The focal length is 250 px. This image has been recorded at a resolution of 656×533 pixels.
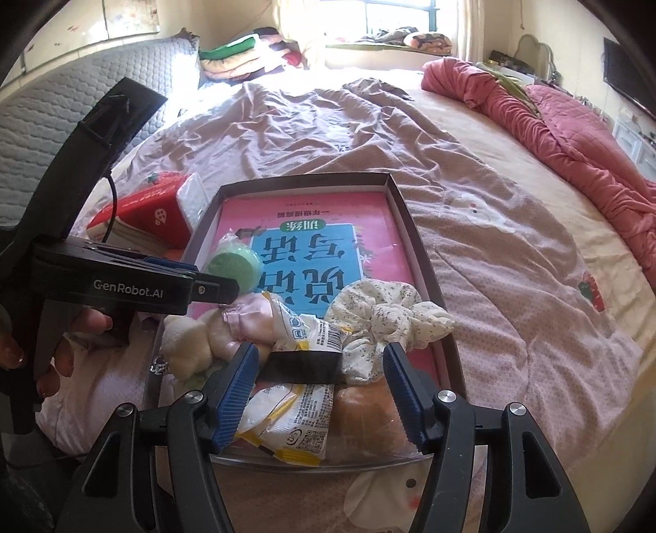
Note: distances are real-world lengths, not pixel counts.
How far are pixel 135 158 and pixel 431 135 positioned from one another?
750 millimetres

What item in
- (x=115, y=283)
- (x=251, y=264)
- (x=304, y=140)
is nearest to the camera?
(x=115, y=283)

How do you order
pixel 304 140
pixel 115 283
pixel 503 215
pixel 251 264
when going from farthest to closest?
pixel 304 140, pixel 503 215, pixel 251 264, pixel 115 283

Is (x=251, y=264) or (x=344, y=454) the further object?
(x=251, y=264)

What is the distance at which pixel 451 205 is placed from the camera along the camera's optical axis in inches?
11.73

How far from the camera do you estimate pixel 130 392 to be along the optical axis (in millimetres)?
178

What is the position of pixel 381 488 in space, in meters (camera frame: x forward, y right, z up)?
(0.128, 0.040, -0.143)

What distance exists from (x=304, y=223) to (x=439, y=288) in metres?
0.17

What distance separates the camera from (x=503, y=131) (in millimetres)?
521

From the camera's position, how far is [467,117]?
22.57 inches

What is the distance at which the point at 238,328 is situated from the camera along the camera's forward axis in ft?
0.54

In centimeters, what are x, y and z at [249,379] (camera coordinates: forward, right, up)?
(9.7, -3.1, -4.1)

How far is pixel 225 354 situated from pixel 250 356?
0.07 meters

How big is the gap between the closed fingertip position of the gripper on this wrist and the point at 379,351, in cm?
3.0

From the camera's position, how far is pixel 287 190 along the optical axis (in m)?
0.31

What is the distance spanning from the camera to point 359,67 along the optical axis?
1929 mm

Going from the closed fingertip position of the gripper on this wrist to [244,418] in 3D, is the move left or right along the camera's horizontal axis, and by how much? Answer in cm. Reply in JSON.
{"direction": "left", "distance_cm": 4.2}

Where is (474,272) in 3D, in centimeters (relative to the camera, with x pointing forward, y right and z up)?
(22.6, 15.4, 0.9)

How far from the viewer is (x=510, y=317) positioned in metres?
0.19

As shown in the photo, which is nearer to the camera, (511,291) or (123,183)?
(511,291)

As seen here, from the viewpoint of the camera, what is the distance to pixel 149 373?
0.15 meters

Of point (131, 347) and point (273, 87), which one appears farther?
point (273, 87)

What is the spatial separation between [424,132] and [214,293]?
457 millimetres

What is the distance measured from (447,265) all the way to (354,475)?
0.686 ft

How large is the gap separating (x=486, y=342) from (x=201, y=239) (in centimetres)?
30.2

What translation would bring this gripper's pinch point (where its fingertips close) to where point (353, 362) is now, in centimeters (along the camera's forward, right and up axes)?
(1.9, 1.7, -1.3)

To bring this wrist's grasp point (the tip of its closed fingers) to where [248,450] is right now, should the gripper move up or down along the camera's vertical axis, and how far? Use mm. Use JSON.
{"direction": "down", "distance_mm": 80}
